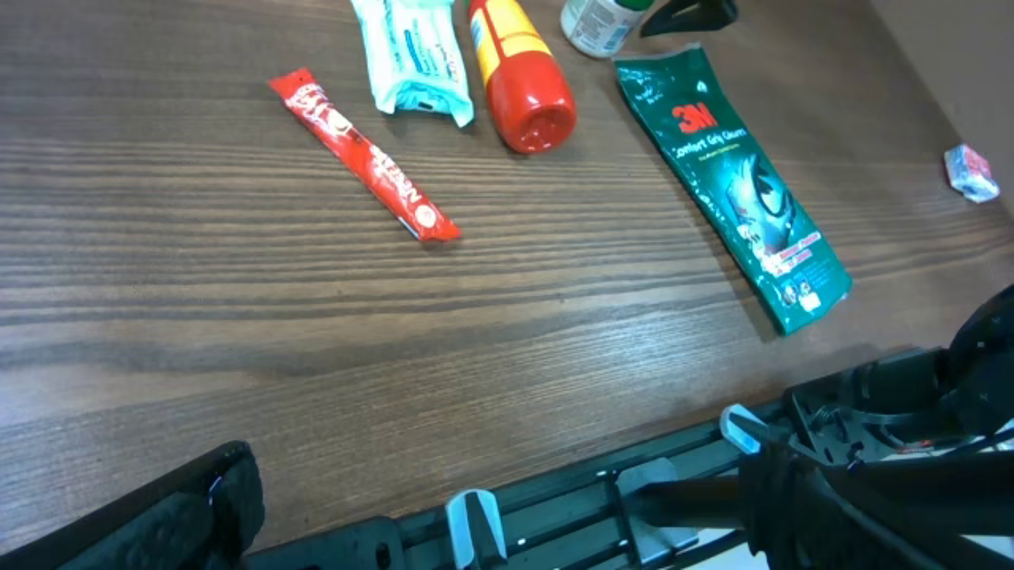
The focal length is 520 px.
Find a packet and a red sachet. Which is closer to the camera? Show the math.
Packet: pixel (780, 247), depth ≈ 45.8 cm
Red sachet: pixel (371, 165), depth ≈ 33.0 cm
Comparison: 33.0 < 45.8
Closer to the camera: red sachet
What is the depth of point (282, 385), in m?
0.274
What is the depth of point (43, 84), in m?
0.285
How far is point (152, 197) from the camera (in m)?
0.284
